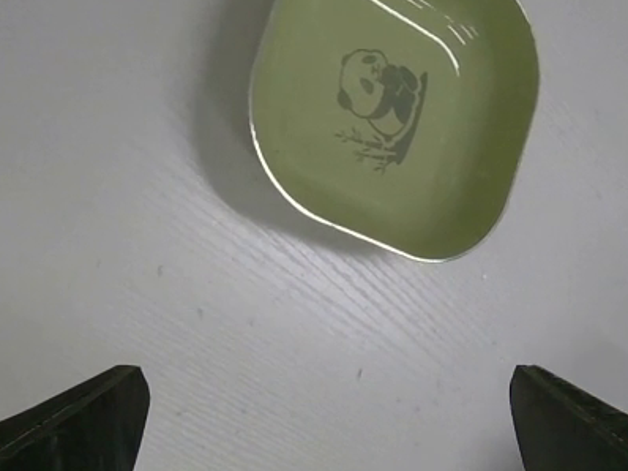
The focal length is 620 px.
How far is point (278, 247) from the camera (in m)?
0.29
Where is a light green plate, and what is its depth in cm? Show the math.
Location: (396, 84)
Edge pixels: (265, 39), (527, 126)
Apparent size = sqrt((527 - 265)^2 + (126 - 39)^2) = 276 px
Physical size ≈ 14.0 cm
Depth = focal length * physical size / apparent size = 620 * 14.0 / 276 = 31.4 cm
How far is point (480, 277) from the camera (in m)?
0.35
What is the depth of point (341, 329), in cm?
31.1
